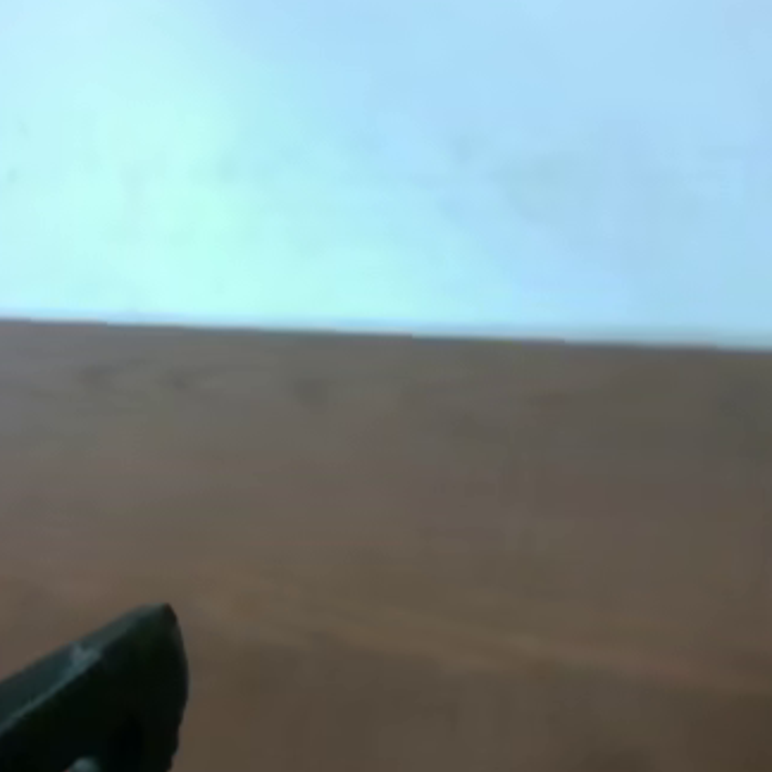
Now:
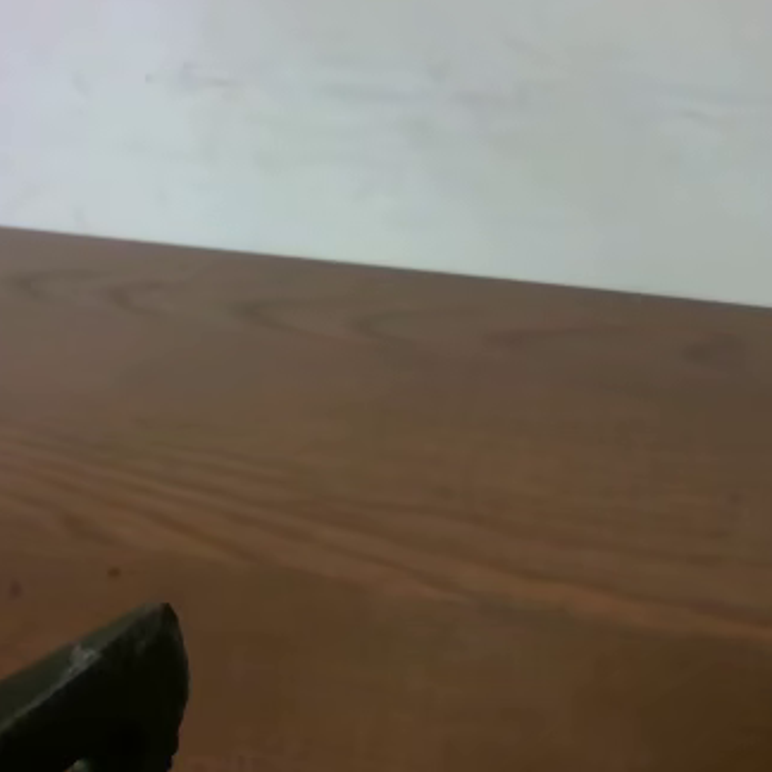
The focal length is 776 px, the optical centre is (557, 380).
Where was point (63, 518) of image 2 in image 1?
[147, 607]
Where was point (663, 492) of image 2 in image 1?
[702, 548]
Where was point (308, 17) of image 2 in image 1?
[337, 108]
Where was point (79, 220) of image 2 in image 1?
[135, 306]
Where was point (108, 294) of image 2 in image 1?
[167, 378]
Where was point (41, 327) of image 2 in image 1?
[110, 416]
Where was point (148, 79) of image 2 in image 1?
[193, 174]
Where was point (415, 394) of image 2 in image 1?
[461, 462]
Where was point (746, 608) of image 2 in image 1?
out of view
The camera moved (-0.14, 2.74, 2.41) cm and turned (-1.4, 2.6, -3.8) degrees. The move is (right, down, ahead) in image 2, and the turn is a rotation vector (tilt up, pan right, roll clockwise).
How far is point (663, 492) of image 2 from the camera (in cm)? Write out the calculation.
Match in image 1: (702, 548)
Lens distortion: small
With the camera's turn undone = (702, 548) rotated by (1.4, -2.6, 3.8) degrees = (655, 535)
Disparity in y = 535 − 492 = 43 px
Pixels from centre = 535 − 380 = 155 px
Depth = (focal length × move down − pixels from centre × move ahead) ÷ disparity = (776 × 2.74 − 155 × 2.41) ÷ 43 = (2126.24 − 373.55) ÷ 43 = 1752.69 ÷ 43 = 40.8 cm
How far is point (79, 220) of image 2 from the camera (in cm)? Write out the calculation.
Match in image 1: (135, 306)
Lens distortion: small
With the camera's turn undone = (135, 306) rotated by (1.4, -2.6, 3.8) degrees = (94, 255)
Disparity in y = 255 − 220 = 35 px
Pixels from centre = 255 − 380 = -125 px
Depth = (focal length × move down − pixels from centre × move ahead) ÷ disparity = (776 × 2.74 − (-125) × 2.41) ÷ 35 = (2126.24 − (-301.25)) ÷ 35 = 2427.49 ÷ 35 = 69.4 cm
